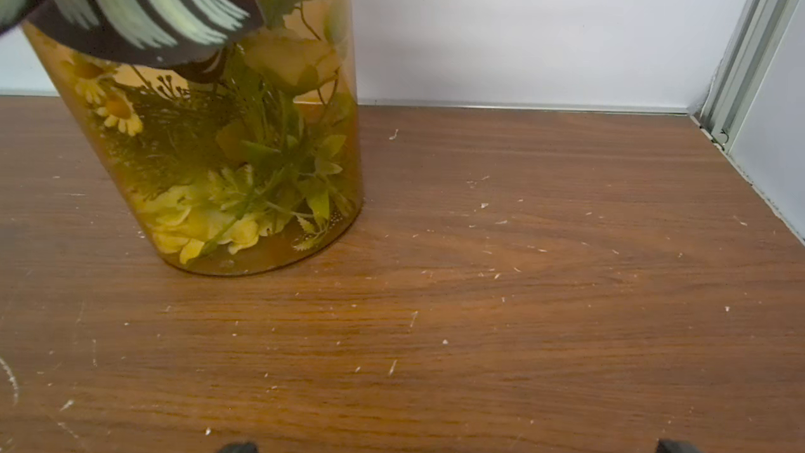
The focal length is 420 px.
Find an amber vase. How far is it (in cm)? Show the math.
Position in the image: (224, 140)
Edge pixels: (103, 163), (353, 74)
Apparent size = √((353 − 103)² + (163 − 74)²) = 265 px
Actual size ≈ 14.1 cm
Depth = focal length × actual size / apparent size = 420 × 14.1 / 265 = 22.3 cm
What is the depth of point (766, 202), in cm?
33.7
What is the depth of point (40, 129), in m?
0.428
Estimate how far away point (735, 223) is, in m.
0.317
